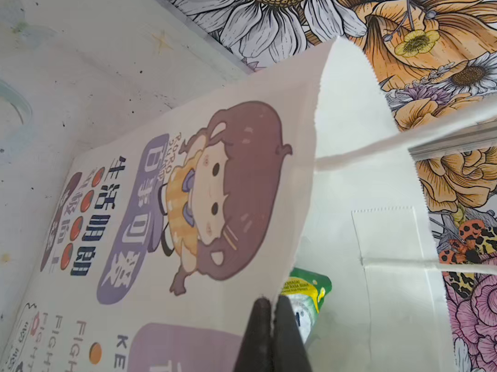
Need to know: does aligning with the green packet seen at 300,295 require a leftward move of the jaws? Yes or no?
no

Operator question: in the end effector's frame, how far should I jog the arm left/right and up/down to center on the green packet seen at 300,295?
right: 1.8 cm; down: 9.6 cm

